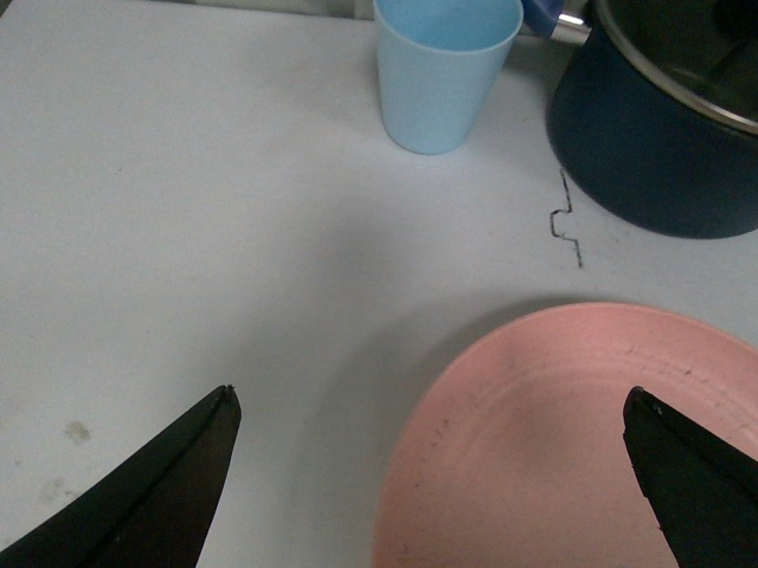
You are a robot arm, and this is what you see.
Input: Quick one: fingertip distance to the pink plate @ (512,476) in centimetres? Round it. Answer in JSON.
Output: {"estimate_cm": 14}
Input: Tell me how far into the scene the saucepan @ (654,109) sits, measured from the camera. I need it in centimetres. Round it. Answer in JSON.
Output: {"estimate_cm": 23}
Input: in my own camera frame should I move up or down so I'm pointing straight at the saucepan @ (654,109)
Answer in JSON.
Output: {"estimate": "up"}
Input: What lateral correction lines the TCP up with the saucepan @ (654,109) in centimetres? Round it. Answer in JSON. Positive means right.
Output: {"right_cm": 13}
